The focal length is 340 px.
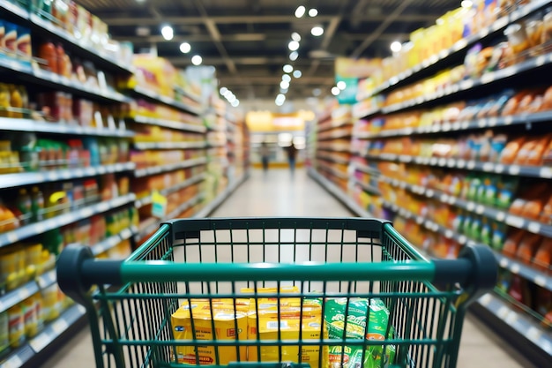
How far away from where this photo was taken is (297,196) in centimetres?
861

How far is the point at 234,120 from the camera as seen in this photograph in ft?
38.9

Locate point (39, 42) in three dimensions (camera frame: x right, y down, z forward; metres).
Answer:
(-1.56, -0.93, 2.21)

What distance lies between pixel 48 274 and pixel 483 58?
3344 mm

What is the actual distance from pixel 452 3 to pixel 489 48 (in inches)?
60.5

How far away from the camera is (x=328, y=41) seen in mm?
9320

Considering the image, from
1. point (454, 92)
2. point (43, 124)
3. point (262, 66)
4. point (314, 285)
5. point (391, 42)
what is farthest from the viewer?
point (262, 66)

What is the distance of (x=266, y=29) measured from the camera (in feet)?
29.9

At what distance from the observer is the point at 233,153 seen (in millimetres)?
11820

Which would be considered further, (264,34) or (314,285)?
(264,34)

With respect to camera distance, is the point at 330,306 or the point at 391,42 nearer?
the point at 330,306

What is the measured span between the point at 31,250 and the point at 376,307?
2.03 metres

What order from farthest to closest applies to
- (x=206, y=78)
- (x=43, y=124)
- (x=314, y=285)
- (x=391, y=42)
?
1. (x=391, y=42)
2. (x=206, y=78)
3. (x=43, y=124)
4. (x=314, y=285)

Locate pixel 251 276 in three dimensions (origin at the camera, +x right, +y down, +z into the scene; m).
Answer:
(-0.04, 0.17, 0.62)

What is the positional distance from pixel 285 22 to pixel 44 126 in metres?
7.88

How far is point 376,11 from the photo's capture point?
24.3ft

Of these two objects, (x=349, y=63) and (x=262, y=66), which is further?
(x=262, y=66)

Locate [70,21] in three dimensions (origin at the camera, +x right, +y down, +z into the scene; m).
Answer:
(-1.40, -1.10, 2.29)

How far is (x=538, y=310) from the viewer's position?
2162 millimetres

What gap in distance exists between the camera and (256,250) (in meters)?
3.99

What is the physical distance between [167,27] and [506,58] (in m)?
7.49

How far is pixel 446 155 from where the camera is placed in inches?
123

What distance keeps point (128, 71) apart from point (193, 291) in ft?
6.80
